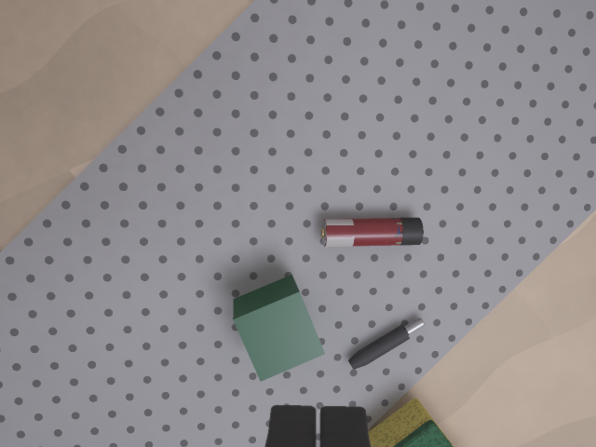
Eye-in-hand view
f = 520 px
Compared with the jaws, the battery is off to the right.
Relative to my fingers, the cube located at (276, 328) is on my left.
The plug lies roughly 16.5 cm from the fingertips.
